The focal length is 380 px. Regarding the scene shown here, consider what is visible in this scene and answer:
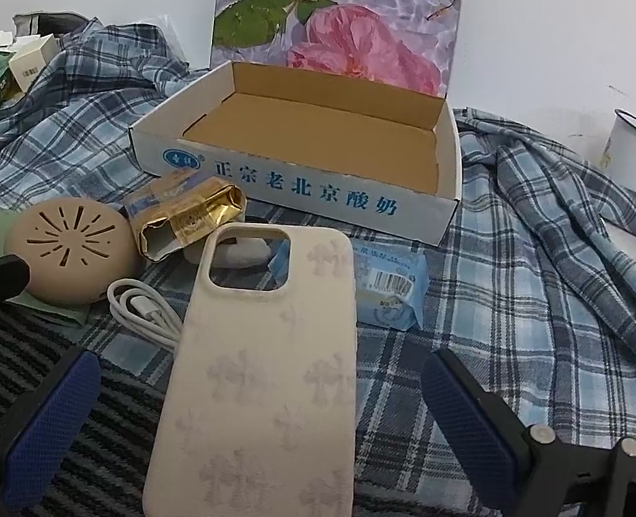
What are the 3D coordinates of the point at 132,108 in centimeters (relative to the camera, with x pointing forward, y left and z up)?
(36.1, 20.0, 16.6)

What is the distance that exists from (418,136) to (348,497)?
1.094 feet

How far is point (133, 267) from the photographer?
19.5 cm

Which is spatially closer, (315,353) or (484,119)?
(315,353)

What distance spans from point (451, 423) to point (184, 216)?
0.15 m

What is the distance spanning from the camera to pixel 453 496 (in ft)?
0.43

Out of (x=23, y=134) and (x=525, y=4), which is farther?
(x=525, y=4)

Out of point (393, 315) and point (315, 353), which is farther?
point (393, 315)

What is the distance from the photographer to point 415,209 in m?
0.23

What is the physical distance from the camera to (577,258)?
237mm

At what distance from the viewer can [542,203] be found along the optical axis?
27.9 cm

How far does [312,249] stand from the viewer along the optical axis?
182 millimetres

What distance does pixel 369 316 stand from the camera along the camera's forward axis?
0.19 metres

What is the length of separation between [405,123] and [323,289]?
271 mm

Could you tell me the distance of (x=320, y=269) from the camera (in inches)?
6.88

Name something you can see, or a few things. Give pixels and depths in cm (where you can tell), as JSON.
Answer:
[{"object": "white cable", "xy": [142, 317]}, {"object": "cream phone case", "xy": [266, 385], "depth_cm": 13.8}, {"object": "tan round vented disc", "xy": [70, 258], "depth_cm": 17.0}, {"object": "open cardboard box", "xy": [303, 149], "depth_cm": 32.2}, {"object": "blue tissue pack", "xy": [390, 286], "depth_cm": 18.5}]

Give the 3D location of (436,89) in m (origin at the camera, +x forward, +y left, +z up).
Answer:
(0.374, -0.134, 0.180)

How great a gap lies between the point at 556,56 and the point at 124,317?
52.9cm
